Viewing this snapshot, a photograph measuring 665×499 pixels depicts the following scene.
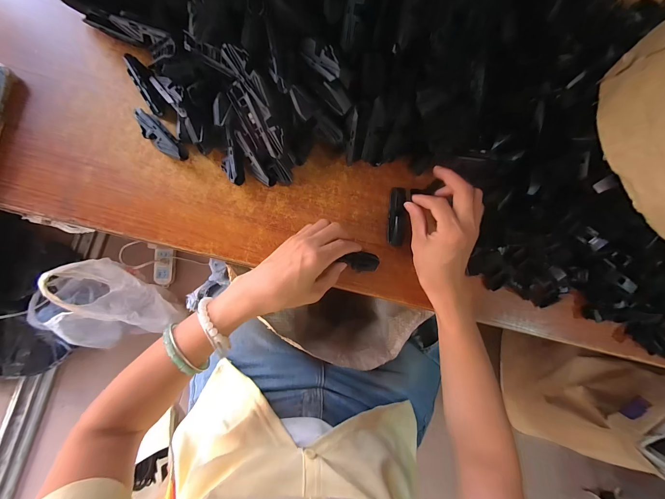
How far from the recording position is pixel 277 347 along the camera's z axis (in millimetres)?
437

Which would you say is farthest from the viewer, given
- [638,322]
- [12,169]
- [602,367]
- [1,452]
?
[1,452]

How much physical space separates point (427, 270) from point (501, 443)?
0.634 ft

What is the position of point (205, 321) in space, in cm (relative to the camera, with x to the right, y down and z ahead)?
(-12.4, 7.1, 27.7)

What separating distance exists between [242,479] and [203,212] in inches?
11.41

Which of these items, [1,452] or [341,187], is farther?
[1,452]

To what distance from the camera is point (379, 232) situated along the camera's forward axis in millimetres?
366

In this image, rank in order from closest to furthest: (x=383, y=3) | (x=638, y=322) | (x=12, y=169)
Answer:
(x=383, y=3) < (x=12, y=169) < (x=638, y=322)

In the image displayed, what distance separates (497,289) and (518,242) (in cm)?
6.9

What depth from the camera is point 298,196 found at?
0.36m

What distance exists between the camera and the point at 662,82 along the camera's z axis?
0.26 metres

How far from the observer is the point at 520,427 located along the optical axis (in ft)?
2.74

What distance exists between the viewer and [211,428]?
372mm

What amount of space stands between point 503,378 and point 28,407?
53.91 inches

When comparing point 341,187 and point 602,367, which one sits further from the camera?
point 602,367

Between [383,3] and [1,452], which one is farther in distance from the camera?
[1,452]

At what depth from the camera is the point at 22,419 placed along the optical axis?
0.76m

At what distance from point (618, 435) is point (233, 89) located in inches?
33.34

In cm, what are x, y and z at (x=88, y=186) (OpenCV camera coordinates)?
(-27.9, -7.3, 32.2)

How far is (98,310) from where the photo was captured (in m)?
0.58

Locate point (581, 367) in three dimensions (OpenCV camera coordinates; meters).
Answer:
(0.552, 0.263, 0.626)

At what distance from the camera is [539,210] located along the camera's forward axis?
365mm

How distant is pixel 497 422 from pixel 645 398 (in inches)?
18.67
